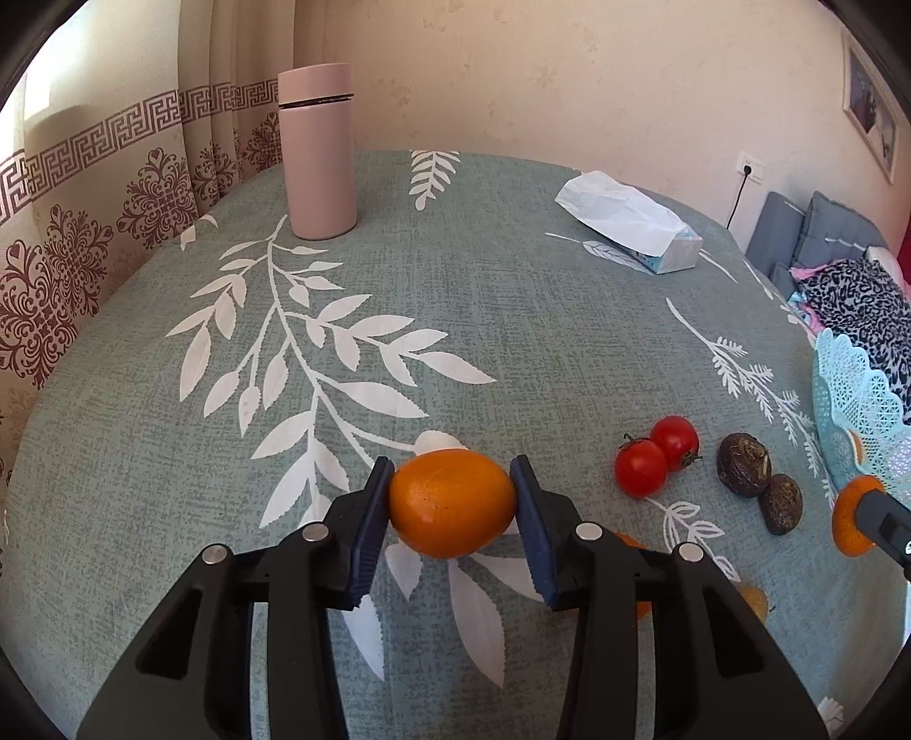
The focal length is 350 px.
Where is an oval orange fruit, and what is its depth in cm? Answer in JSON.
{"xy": [453, 504], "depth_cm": 9.7}
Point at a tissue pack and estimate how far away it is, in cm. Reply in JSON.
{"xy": [632, 222], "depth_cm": 27.4}
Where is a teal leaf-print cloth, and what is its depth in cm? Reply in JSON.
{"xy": [456, 319], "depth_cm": 21.6}
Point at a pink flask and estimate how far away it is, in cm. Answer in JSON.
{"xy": [319, 154], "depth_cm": 22.8}
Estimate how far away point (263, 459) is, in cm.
14.2
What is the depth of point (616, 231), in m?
0.282
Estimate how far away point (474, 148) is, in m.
0.859
